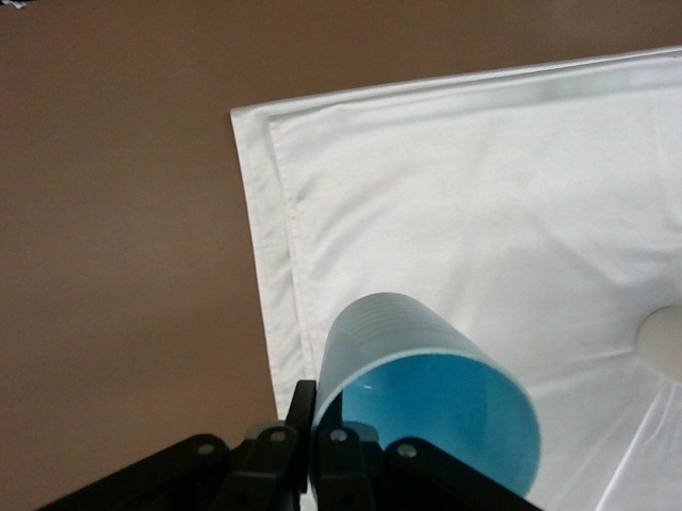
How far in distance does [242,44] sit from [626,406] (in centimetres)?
63.2

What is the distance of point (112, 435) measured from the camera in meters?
0.507

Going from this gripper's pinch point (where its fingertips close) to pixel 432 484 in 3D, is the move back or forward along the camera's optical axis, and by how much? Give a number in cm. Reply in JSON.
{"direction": "back", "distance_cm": 6.8}

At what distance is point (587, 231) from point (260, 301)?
0.397 m

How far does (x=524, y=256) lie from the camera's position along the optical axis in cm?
48.8

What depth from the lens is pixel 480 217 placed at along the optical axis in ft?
1.588

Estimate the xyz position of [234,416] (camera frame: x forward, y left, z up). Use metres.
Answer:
(0.505, 0.134, -0.193)

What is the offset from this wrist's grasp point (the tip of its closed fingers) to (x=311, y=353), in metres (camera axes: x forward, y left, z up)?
(0.331, 0.029, -0.050)

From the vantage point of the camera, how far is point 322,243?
0.485m

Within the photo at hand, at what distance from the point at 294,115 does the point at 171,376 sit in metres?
0.345

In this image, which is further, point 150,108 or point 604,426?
point 604,426

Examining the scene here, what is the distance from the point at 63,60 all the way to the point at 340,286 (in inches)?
16.26

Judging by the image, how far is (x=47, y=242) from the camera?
0.488m

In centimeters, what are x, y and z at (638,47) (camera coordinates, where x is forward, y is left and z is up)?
(46.9, -33.7, 24.3)

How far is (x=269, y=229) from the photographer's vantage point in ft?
1.590

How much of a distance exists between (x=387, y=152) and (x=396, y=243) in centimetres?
10.5

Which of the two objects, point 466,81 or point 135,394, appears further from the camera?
point 135,394

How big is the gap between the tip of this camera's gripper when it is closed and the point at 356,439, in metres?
0.050

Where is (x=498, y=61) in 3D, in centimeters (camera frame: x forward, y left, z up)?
(47.0, -17.6, 22.8)

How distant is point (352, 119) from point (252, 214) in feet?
0.522

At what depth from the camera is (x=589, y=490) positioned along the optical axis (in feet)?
1.691

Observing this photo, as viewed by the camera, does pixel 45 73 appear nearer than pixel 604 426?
Yes

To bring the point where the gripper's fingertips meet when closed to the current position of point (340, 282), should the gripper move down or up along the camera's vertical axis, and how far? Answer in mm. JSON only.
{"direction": "up", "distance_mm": 36}

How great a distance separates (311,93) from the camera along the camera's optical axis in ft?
1.553

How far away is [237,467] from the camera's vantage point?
0.330 feet
